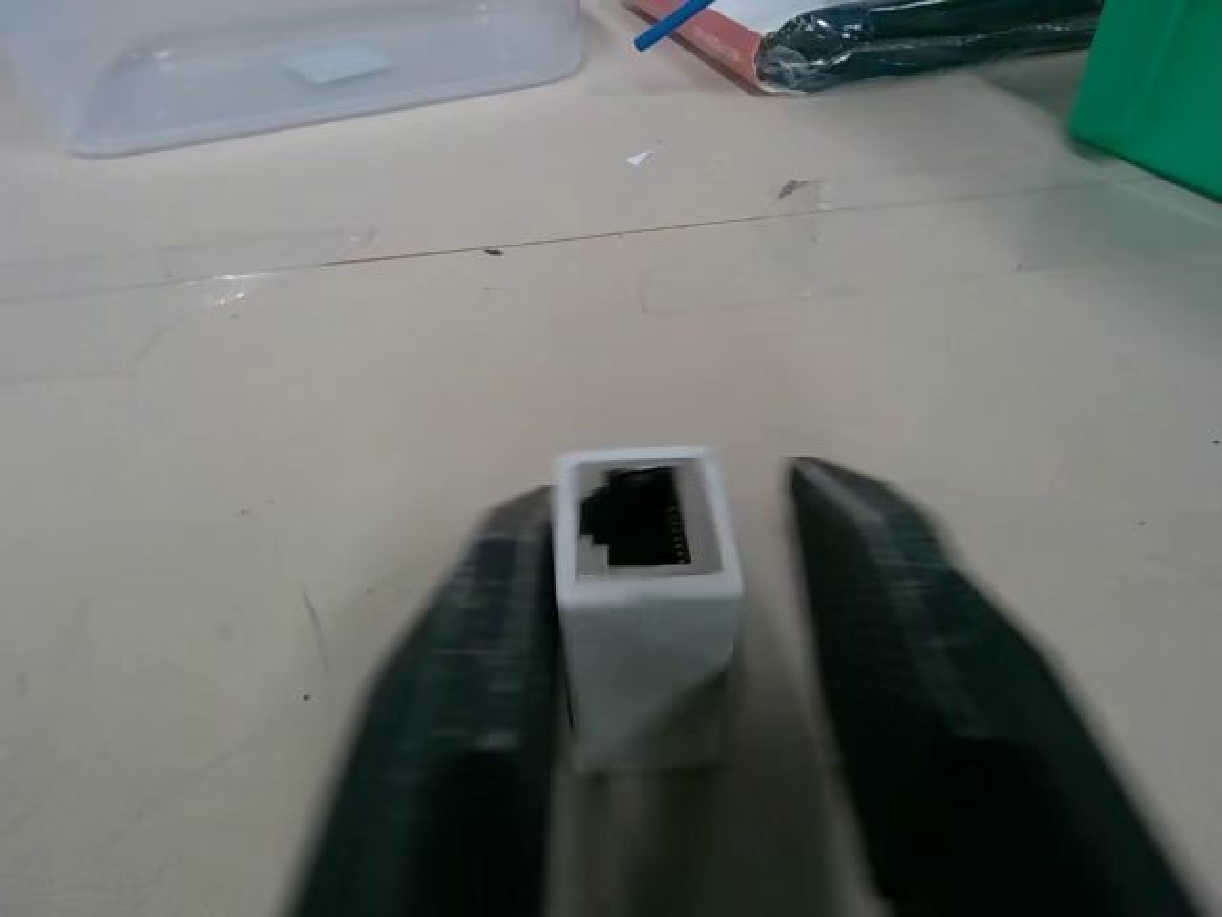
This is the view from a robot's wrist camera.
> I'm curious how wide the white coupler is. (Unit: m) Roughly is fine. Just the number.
0.02
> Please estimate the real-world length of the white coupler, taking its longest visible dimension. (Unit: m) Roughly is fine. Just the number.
0.04
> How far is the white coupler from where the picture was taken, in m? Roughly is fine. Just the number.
0.08
